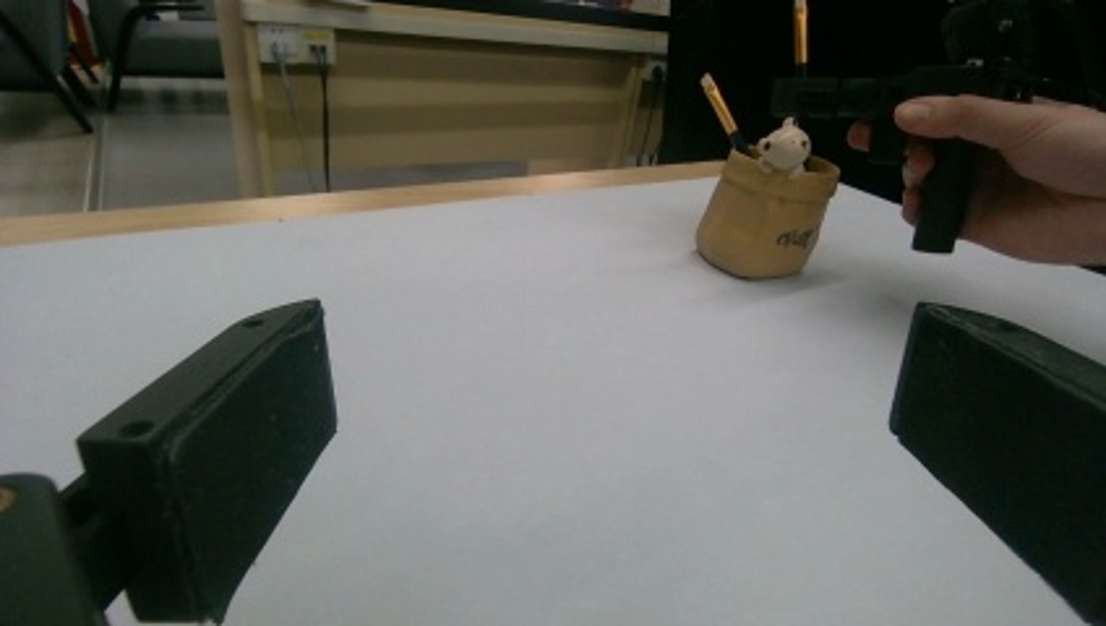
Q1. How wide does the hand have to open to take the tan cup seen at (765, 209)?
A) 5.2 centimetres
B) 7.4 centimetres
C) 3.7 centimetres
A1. B

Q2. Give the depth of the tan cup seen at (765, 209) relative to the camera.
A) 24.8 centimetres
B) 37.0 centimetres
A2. B

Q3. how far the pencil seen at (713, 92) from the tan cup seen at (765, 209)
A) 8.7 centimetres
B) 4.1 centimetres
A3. A

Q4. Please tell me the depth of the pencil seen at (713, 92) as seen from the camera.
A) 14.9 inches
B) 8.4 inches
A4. A

